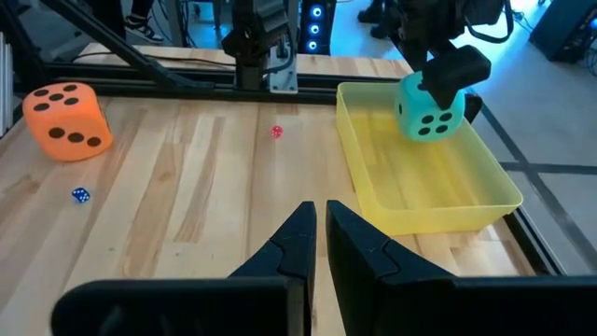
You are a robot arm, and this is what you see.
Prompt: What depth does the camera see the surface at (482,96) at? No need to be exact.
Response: 86 in

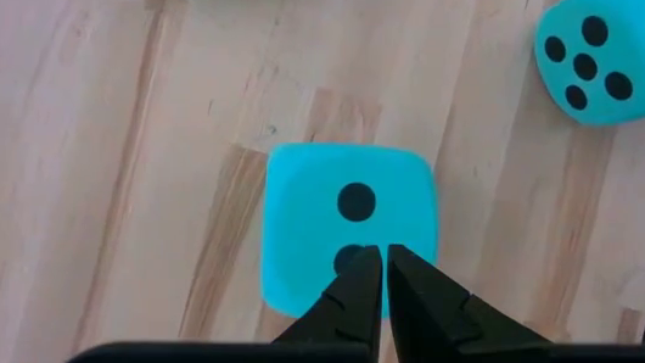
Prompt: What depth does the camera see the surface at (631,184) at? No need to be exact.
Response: 10 in

